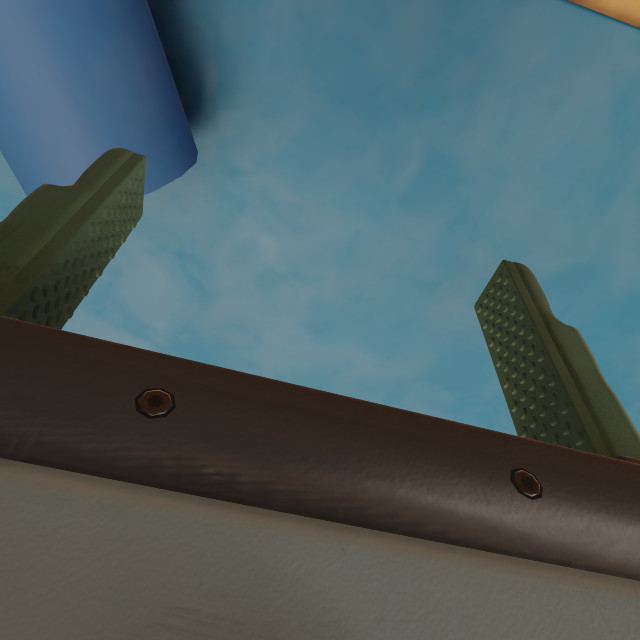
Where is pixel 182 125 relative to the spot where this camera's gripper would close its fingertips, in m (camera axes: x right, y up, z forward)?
(-0.063, 0.061, 0.066)

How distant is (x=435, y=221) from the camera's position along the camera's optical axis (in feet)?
0.933

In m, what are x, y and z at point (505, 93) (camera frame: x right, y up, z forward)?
(0.092, 0.112, 0.240)

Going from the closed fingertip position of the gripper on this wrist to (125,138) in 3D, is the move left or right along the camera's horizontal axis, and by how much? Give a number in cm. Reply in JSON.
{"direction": "left", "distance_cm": 7.9}

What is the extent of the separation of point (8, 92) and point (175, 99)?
0.208ft

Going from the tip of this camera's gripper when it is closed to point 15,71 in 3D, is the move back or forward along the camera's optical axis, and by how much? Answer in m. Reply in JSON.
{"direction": "forward", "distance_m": 0.019}

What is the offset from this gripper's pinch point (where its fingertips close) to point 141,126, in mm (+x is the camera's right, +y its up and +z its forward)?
(-73, 52, 44)

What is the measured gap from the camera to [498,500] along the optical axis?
6.3 cm

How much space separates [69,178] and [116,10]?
64mm

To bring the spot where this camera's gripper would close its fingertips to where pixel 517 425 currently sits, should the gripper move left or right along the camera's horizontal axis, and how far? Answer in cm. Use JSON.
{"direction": "right", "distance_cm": 4.9}

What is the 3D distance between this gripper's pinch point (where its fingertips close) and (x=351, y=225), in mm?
142

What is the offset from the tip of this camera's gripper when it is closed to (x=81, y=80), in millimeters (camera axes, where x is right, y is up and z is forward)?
(-88, 61, 25)

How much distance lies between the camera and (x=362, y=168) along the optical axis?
10.49 inches

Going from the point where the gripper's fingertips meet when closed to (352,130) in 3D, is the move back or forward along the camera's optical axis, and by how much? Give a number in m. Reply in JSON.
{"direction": "forward", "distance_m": 0.103}

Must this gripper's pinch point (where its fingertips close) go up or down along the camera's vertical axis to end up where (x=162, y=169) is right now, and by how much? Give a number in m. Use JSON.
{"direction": "up", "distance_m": 0.039}

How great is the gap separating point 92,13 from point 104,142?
4.3 cm

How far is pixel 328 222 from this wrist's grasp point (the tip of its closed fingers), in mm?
141

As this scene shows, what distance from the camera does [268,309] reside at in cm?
33.1

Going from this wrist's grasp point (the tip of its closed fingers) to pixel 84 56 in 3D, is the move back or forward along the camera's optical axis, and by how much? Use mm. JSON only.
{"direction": "forward", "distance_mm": 23}

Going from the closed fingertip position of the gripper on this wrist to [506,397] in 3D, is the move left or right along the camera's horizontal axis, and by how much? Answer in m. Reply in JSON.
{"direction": "right", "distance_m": 0.049}
